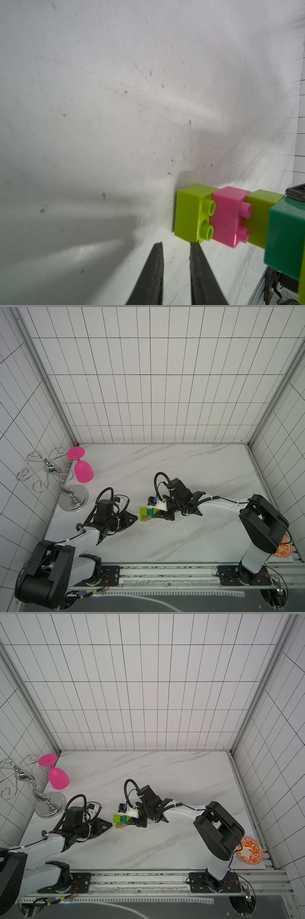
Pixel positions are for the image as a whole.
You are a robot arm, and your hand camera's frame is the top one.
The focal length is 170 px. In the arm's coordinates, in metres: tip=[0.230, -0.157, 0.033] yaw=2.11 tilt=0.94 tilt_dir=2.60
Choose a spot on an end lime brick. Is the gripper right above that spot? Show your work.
End lime brick: pixel (191, 213)
Spot straight below the gripper: (147, 238)
Error right in the picture ≈ 0.023 m
Error up in the picture ≈ 0.012 m
Picture right, in the arm's axes = (cos(yaw), sin(yaw)) = (cos(2.11), sin(2.11)) = (-0.513, 0.858)
Picture up, in the arm's axes = (-sin(yaw), cos(yaw)) = (-0.858, -0.513)
Move = error right * picture right + error up * picture up = 0.023 * (-0.513, 0.858) + 0.012 * (-0.858, -0.513) = (-0.022, 0.014) m
Target = tip + move = (0.230, -0.157) + (-0.022, 0.014) = (0.208, -0.143) m
Distance to move = sqrt((-0.022)^2 + 0.014^2) = 0.026 m
Lined up (within 0.02 m)? 0.026 >= 0.02, so no
